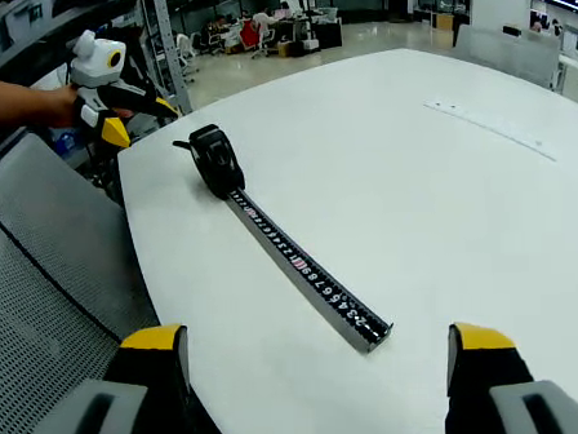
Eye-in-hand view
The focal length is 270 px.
Prompt: Which is the far one, the spot at x=496, y=4 or the spot at x=457, y=160? Answer in a sentence.
Response: From the camera's viewpoint, the farther of the spot at x=496, y=4 and the spot at x=457, y=160 is the spot at x=496, y=4.

Prompt: Please compute the straight-line distance between the spot at x=496, y=4 and the spot at x=252, y=265. Give it in cm. Answer in a sentence.
Response: Measured in 3D, the distance from the spot at x=496, y=4 to the spot at x=252, y=265 is 638.0 cm.

Prompt: Does the camera see the spot at x=186, y=242 from a shorter distance than the spot at x=438, y=337?
Response: No.

Prompt: Give the depth of the spot at x=186, y=52 relative to the camera. Give it in cm. Answer in a sentence.
Response: Seen from the camera, the spot at x=186, y=52 lies at a depth of 416.9 cm.

